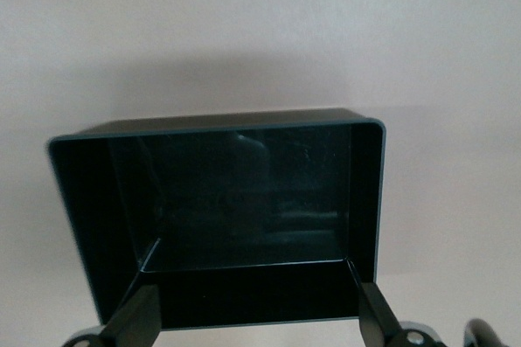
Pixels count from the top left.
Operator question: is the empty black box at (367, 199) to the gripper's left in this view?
No

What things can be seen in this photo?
A dark rectangular bin, a pale plain surface, and parts of a dark gripper along the bottom edge.

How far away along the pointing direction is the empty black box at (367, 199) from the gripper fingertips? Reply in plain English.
Depth-wise, along the approach, the empty black box at (367, 199) lies in front of the fingers by 20.6 cm.

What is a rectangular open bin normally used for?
Holding or storing things

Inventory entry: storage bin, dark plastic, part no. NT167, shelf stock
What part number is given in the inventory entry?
NT167

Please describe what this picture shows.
An empty, dark, open-topped bin sits on a pale surface, with the dark fingers of a gripper reaching in from the bottom of the picture.

